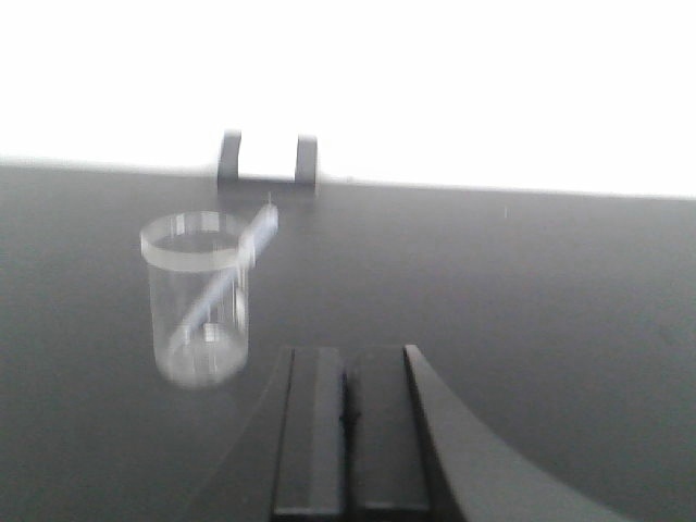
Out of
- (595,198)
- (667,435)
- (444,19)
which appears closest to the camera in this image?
(667,435)

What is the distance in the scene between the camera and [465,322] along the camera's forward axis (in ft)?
1.634

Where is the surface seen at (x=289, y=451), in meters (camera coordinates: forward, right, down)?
(0.082, -0.009, 0.032)

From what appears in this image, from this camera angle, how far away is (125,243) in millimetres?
620

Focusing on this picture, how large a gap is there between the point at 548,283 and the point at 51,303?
493 millimetres

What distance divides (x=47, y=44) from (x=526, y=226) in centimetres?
73.9

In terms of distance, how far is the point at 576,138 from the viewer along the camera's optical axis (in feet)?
2.900

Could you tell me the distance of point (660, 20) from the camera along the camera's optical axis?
81.0cm

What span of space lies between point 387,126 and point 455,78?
12.6 cm

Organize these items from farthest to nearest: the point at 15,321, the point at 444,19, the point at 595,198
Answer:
the point at 595,198
the point at 444,19
the point at 15,321

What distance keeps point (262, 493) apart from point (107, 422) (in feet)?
1.095

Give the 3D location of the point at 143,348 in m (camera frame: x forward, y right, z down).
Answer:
(0.436, -0.165, 0.084)

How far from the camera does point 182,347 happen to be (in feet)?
1.251

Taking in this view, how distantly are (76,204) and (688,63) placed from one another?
0.923 m

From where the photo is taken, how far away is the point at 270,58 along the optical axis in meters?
0.814

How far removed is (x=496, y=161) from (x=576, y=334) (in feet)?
1.520

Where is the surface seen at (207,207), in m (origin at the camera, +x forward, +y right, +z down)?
(0.741, -0.192, -0.051)

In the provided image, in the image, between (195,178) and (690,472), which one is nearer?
(690,472)

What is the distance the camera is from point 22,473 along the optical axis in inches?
12.52

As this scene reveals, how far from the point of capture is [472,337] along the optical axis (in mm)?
475

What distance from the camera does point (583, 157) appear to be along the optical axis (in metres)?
0.897

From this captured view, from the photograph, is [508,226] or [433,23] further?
[433,23]

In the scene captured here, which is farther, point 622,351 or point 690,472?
point 622,351
